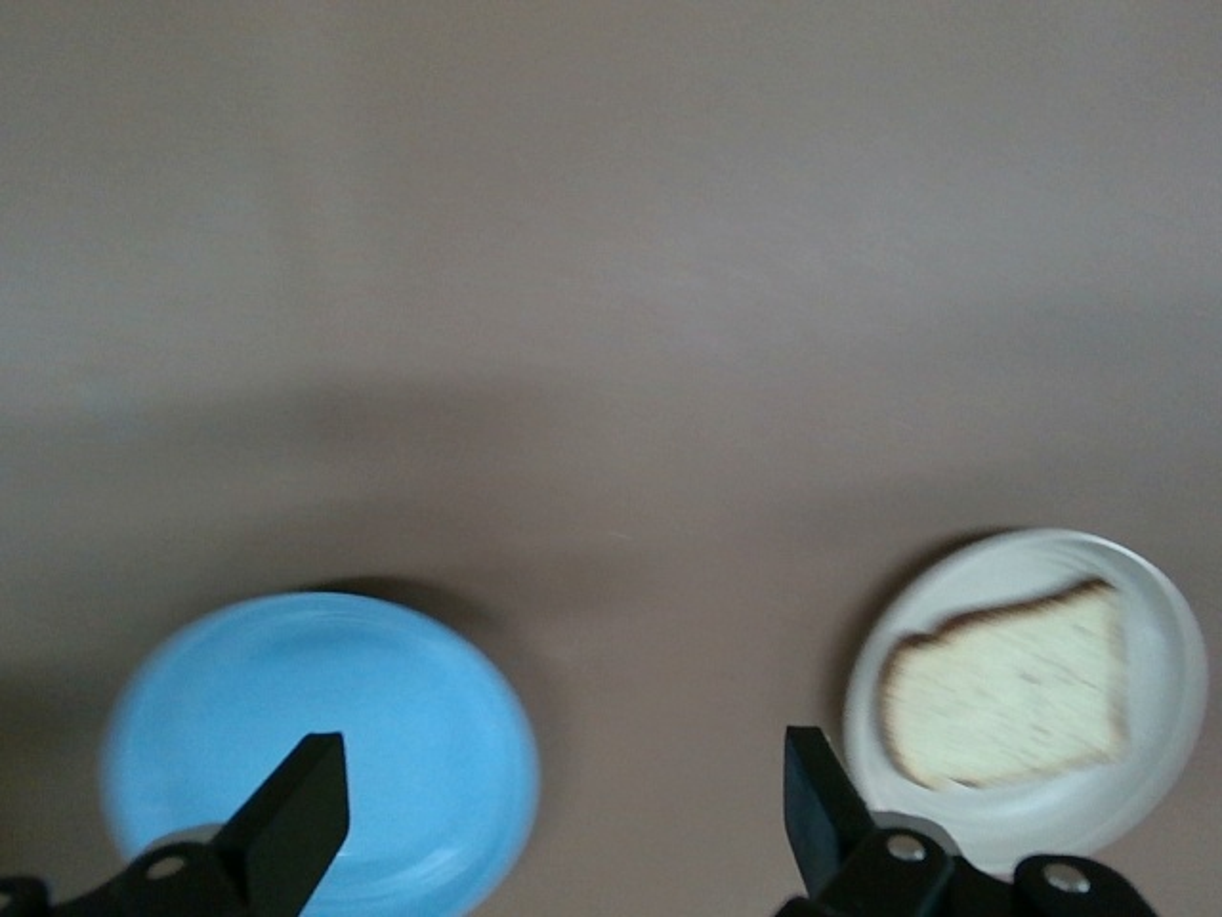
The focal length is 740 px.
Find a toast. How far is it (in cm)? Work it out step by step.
Pixel: (1011, 688)
Opposite edges: (884, 726), (1123, 664)
Apparent size = √((1123 - 884)² + (726 - 664)²) = 247 px
Real size ≈ 14.3 cm
Depth = focal length · real size / apparent size = 740 · 14.3 / 247 = 42.8 cm
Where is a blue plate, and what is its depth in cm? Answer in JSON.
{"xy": [287, 698], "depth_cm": 37.3}
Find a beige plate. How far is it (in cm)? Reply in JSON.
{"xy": [1175, 688], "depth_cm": 41.4}
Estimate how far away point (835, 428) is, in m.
0.384
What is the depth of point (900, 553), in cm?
40.1
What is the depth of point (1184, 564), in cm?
42.2
